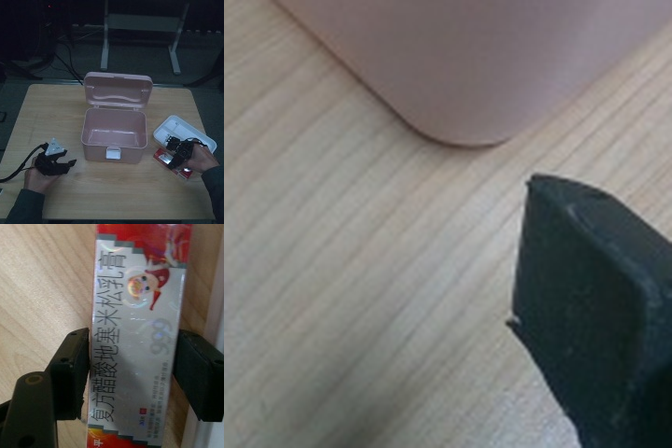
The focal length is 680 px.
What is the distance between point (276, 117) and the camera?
16.3 centimetres

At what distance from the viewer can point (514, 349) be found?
148 mm

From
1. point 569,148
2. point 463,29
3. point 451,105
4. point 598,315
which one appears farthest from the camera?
point 569,148

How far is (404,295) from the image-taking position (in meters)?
0.148

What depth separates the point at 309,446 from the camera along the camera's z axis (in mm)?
130

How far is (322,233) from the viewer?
0.151m

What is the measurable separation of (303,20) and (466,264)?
0.247ft

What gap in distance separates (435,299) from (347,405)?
30 mm

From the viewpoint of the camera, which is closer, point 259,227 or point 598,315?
point 598,315

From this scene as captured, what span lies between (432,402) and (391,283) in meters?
0.026

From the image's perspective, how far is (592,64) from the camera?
0.547 feet

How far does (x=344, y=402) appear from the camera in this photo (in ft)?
0.444

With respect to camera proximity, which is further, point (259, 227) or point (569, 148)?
point (569, 148)

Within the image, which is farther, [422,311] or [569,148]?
[569,148]

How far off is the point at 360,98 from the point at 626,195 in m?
0.068

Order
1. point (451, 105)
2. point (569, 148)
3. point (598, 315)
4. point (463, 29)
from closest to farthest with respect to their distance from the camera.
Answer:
point (598, 315), point (463, 29), point (451, 105), point (569, 148)

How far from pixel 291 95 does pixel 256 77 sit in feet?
0.035

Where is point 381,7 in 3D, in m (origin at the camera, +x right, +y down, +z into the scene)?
(-0.014, -0.046, 0.143)

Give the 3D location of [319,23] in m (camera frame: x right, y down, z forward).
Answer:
(-0.032, -0.050, 0.166)

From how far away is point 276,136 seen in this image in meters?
0.160

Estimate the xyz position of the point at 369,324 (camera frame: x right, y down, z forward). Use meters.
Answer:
(-0.017, 0.021, 0.144)

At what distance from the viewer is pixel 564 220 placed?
0.317 ft
